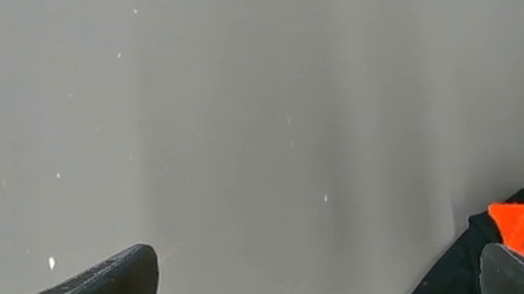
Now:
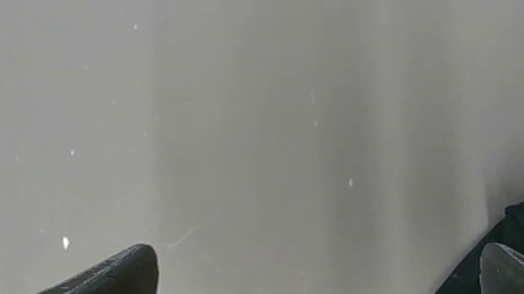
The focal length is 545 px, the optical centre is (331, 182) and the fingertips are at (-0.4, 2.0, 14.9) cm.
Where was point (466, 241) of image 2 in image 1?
[436, 250]
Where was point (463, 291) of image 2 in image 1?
out of view
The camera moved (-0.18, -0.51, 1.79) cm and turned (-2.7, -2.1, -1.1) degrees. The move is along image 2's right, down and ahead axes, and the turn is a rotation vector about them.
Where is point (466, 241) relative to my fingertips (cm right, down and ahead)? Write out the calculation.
Same point in image 1: (436, 250)
Lens distortion: small
With the camera's turn undone = (436, 250) rotated by (2.7, 2.1, 1.1) degrees = (455, 227)
Parallax in y = 227 - 241 = -14 px
Pixels from centre = 227 - 182 = 45 px
Depth = (focal length * move down - pixels from centre * move ahead) / parallax = (545 * (-0.51) - 45 * 1.79) / (-14) = (-277.95 - 80.55) / (-14) = -358.5 / (-14) = 25.6 cm
Right of the camera = (x - centre x) * depth / focal length = (466 - 331) * 25.6 / 545 = 6.3 cm
Down from the camera = (y - centre y) * depth / focal length = (241 - 182) * 25.6 / 545 = 2.8 cm
From the fingertips = (right, down, depth) - fingertips = (6.3, 2.8, 25.6) - (-0.4, 2.0, 14.9) = (6.7, 0.8, 10.7) cm
Would closing now pinch that exact spot? no
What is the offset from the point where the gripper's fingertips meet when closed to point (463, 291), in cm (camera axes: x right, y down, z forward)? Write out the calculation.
Same point in image 1: out of view, so can't triangulate
Estimated depth ≈ 25.5 cm
Right of the camera = (x - centre x) * depth / focal length = (463 - 331) * 25.5 / 545 = 6.2 cm
Down from the camera = (y - centre y) * depth / focal length = (291 - 182) * 25.5 / 545 = 5.1 cm
From the fingertips = (right, down, depth) - fingertips = (6.2, 5.1, 25.5) - (-0.4, 2.0, 14.9) = (6.6, 3.1, 10.6) cm
Would closing now pinch that exact spot? no
